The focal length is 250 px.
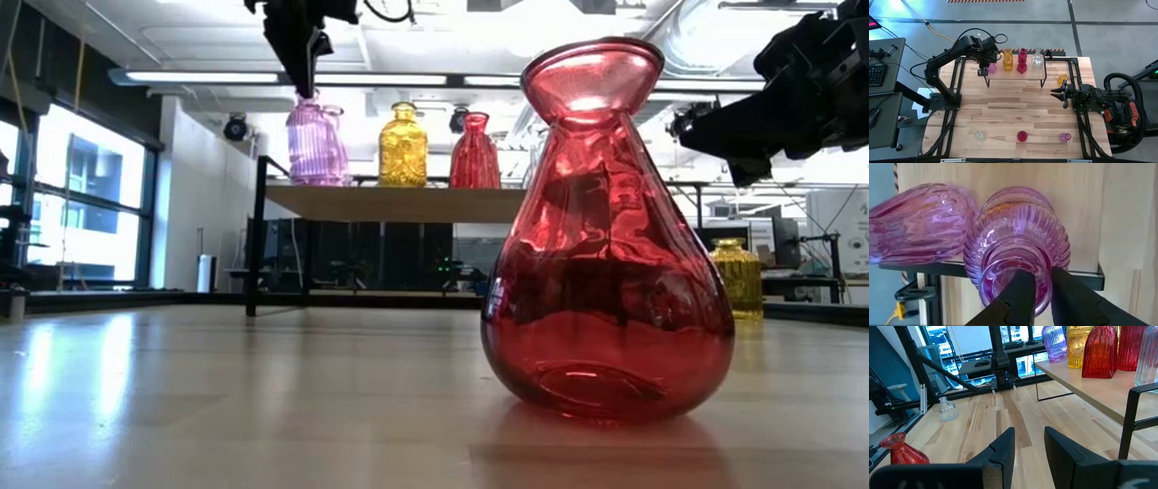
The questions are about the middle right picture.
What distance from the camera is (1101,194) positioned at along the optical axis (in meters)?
0.206

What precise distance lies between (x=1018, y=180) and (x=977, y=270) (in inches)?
4.83

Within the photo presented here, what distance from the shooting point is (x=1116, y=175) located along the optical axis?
1.086 feet

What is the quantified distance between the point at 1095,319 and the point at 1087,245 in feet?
0.536

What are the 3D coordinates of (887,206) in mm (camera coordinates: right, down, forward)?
(-86, -26, 170)

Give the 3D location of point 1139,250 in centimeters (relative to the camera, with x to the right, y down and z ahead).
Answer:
(17.9, 0.9, 34.5)

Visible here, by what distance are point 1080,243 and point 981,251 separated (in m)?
0.123

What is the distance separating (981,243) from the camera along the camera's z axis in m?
0.122

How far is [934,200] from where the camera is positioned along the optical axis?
19.4cm

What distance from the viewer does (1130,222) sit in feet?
1.115

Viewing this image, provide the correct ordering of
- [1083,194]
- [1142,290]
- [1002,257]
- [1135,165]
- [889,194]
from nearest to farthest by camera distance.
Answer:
[1002,257] < [1083,194] < [1135,165] < [1142,290] < [889,194]

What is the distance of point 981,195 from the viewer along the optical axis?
23.1 centimetres

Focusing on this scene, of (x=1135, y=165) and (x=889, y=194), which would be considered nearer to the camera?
(x=1135, y=165)

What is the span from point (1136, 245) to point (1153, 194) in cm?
7.4

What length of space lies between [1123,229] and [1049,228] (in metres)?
0.261

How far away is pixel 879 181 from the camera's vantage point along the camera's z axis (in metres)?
1.406

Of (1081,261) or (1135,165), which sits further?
(1135,165)

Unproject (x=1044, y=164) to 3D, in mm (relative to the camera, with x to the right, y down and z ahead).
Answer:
(27, -70, 212)

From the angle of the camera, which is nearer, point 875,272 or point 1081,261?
point 1081,261

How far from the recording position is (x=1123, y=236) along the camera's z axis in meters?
0.346

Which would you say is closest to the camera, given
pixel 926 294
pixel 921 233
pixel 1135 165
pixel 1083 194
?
pixel 921 233

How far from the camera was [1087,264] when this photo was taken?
0.725 feet

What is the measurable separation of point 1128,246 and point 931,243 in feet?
0.908
